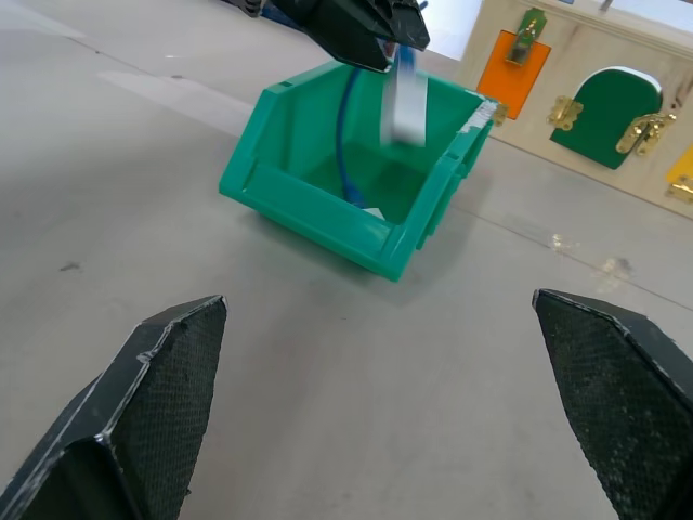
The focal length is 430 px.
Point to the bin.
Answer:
(313, 210)

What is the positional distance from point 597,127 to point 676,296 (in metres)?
0.204

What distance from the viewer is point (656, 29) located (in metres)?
0.411

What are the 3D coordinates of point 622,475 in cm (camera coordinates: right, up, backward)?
(4.6, -3.5, -7.0)

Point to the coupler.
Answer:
(405, 103)

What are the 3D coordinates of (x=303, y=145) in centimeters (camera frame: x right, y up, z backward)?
(-2.6, 7.8, -29.1)

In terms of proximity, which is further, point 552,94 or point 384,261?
point 552,94

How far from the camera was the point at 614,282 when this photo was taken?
12.90 inches

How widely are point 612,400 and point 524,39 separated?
0.458 meters

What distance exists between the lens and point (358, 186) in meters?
0.332

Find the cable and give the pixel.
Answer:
[340, 131]

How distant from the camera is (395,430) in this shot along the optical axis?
194mm

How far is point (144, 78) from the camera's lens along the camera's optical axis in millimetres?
410

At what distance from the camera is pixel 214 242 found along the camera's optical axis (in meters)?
0.265

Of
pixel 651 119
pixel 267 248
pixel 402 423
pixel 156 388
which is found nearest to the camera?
pixel 156 388

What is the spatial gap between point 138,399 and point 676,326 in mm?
363

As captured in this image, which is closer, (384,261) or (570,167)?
(384,261)

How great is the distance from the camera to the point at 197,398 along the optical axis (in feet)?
0.270

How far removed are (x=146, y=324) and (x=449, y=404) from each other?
169 mm

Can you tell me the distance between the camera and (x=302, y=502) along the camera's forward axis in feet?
0.536
